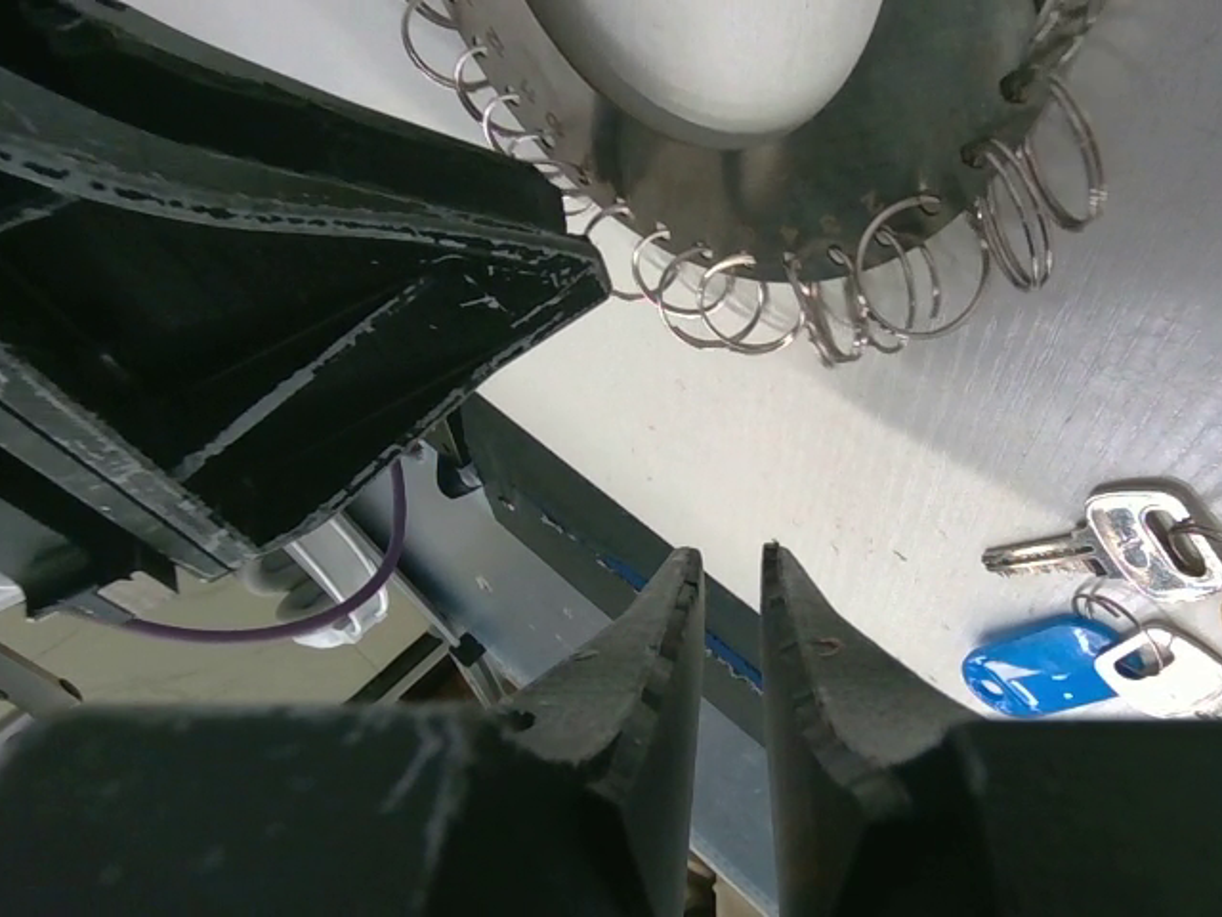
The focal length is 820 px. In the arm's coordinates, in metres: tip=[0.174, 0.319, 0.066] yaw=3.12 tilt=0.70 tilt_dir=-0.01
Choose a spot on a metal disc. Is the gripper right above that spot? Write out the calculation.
Metal disc: at (768, 199)
Where the gripper would land: (873, 399)
Error right in the picture: about -0.026 m
Error up in the picture: about 0.039 m
Picture right, in the arm's axes = (cos(yaw), sin(yaw)) = (cos(3.12), sin(3.12)) = (-1.000, 0.022)
Picture up, in the arm's axes = (-sin(yaw), cos(yaw)) = (-0.022, -1.000)
Move = error right * picture right + error up * picture up = -0.026 * (-1.000, 0.022) + 0.039 * (-0.022, -1.000) = (0.025, -0.040) m
Goal = tip + move = (0.174, 0.319) + (0.025, -0.040) = (0.199, 0.279) m
Length of the move = sqrt(0.025^2 + (-0.040)^2) = 0.047 m
Lined up (within 0.02 m)? 0.047 >= 0.02, so no
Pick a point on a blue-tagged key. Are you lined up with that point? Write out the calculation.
Blue-tagged key: at (1032, 677)
Where the gripper would land: (873, 399)
Error right in the picture: about 0.056 m
Error up in the picture: about -0.053 m
Picture right, in the arm's axes = (cos(yaw), sin(yaw)) = (cos(3.12), sin(3.12)) = (-1.000, 0.022)
Picture up, in the arm's axes = (-sin(yaw), cos(yaw)) = (-0.022, -1.000)
Move = error right * picture right + error up * picture up = 0.056 * (-1.000, 0.022) + (-0.053) * (-0.022, -1.000) = (-0.055, 0.054) m
Goal = tip + move = (0.174, 0.319) + (-0.055, 0.054) = (0.119, 0.373) m
Length of the move = sqrt((-0.055)^2 + 0.054^2) = 0.077 m
Lined up (within 0.02 m)? 0.077 >= 0.02, so no
